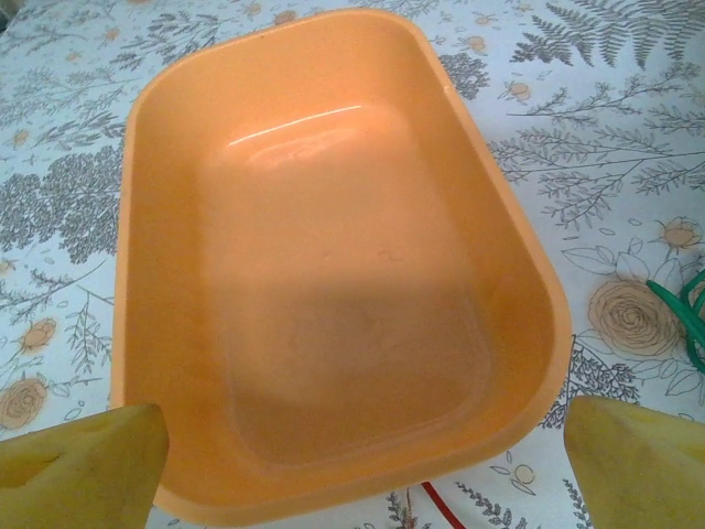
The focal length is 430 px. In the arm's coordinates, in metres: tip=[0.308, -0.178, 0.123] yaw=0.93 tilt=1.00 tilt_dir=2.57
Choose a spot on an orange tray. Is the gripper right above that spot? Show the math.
Orange tray: at (344, 320)
Spot straight below the gripper: (384, 455)
Error right in the image ~ -0.020 m
Error up in the image ~ 0.071 m
Image right, in the arm's axes = (cos(yaw), sin(yaw)) = (cos(0.93), sin(0.93)) = (0.598, 0.802)
Image up, in the arm's axes = (-sin(yaw), cos(yaw)) = (-0.802, 0.598)
Move = error right * image right + error up * image up = -0.020 * (0.598, 0.802) + 0.071 * (-0.802, 0.598) = (-0.069, 0.026) m
Goal = tip + move = (0.308, -0.178) + (-0.069, 0.026) = (0.239, -0.152) m
Distance to move = sqrt((-0.069)**2 + 0.026**2) = 0.074 m
Lined up (within 0.02 m)? 0.074 >= 0.02, so no
